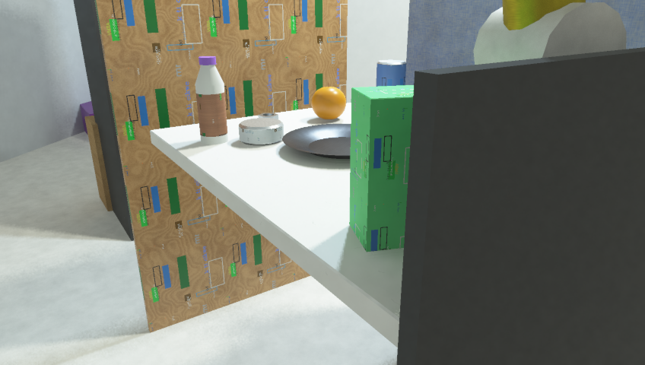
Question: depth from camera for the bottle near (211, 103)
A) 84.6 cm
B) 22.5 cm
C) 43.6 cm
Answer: A) 84.6 cm

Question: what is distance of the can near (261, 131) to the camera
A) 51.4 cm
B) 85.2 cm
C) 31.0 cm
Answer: B) 85.2 cm

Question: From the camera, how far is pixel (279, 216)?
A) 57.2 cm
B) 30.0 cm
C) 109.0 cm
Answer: A) 57.2 cm

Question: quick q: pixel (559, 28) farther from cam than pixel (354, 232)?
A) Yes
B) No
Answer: B) No

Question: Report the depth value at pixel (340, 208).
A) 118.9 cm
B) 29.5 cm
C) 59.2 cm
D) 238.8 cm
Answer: C) 59.2 cm

